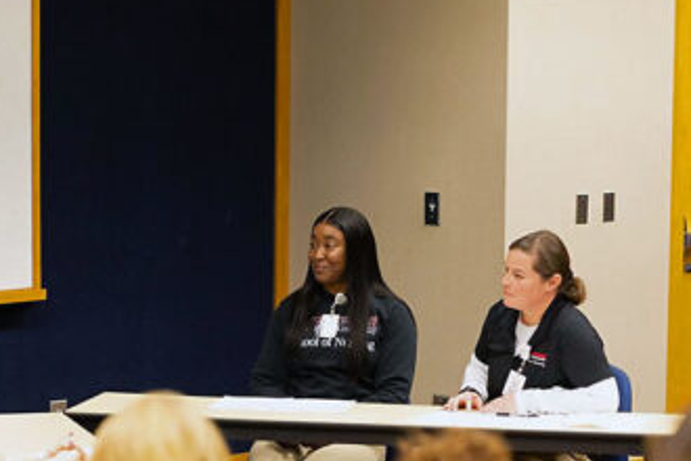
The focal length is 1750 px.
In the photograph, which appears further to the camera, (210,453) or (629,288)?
(629,288)

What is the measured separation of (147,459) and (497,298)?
4235 mm

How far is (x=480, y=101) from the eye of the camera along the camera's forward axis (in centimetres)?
653

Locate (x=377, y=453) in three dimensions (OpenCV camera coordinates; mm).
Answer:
(96, 656, 5145)

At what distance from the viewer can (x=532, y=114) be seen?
6506 mm

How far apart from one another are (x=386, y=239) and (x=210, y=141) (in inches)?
32.0

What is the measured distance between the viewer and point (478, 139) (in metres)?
6.54

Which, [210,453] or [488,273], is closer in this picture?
[210,453]

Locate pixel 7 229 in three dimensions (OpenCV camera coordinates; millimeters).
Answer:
(-1229, -5, 6331)

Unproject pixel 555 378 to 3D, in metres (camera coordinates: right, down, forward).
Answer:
(0.60, 0.42, 5.02)

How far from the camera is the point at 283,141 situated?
23.9 ft

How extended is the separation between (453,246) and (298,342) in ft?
4.63

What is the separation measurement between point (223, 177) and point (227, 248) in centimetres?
29

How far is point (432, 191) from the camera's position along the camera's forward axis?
6.73 metres

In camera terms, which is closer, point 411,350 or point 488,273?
point 411,350

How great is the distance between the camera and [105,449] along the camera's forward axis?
2342 mm

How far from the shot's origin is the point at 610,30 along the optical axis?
265 inches

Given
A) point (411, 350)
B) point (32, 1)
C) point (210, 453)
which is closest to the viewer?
point (210, 453)

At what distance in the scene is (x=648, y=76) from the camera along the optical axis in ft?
22.6

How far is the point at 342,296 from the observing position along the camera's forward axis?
539 centimetres

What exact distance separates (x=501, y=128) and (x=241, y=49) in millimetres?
1257

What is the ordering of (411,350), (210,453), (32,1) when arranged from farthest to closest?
(32,1) → (411,350) → (210,453)

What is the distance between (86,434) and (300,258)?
9.05ft
